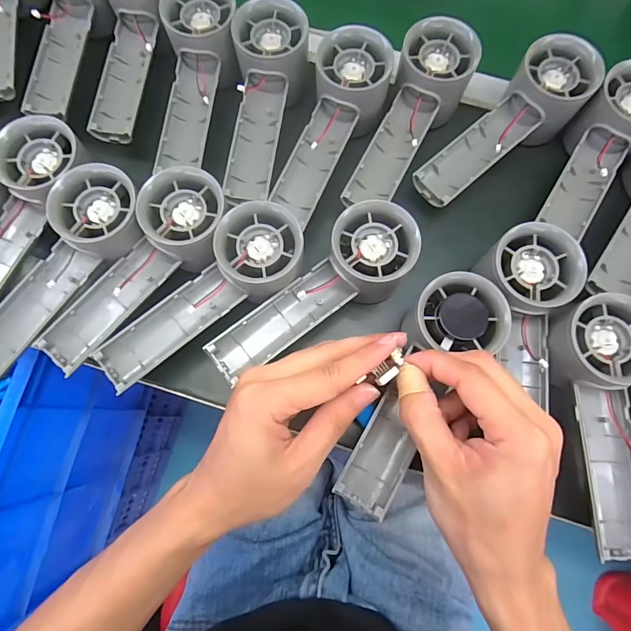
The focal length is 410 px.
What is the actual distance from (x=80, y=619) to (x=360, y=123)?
380 mm

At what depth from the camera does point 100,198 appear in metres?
0.281

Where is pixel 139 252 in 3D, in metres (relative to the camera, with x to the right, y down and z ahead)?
(-0.126, -0.045, 0.289)

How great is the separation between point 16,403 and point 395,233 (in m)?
0.389

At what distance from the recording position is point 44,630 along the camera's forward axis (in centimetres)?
24.4

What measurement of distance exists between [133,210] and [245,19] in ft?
0.563

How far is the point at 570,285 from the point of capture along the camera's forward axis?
262 millimetres

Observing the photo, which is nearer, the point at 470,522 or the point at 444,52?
the point at 470,522

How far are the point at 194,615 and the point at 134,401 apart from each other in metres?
0.367

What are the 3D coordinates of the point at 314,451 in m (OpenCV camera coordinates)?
(-0.001, 0.074, 0.221)

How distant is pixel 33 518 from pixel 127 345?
1.198 ft

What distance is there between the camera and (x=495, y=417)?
0.654 feet

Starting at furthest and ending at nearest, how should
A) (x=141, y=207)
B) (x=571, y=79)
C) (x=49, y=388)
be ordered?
(x=49, y=388)
(x=571, y=79)
(x=141, y=207)

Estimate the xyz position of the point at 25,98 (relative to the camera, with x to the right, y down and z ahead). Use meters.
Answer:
(-0.227, -0.170, 0.317)

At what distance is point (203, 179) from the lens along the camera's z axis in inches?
10.75

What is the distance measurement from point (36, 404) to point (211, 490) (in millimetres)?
322

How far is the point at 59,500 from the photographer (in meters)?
0.505

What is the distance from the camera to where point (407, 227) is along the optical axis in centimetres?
27.0

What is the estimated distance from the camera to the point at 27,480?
17.64 inches

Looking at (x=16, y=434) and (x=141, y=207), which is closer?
(x=141, y=207)

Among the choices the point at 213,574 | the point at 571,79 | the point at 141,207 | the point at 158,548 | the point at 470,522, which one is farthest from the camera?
the point at 213,574

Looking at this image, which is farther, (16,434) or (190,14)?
(16,434)

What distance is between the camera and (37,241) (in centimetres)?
28.9
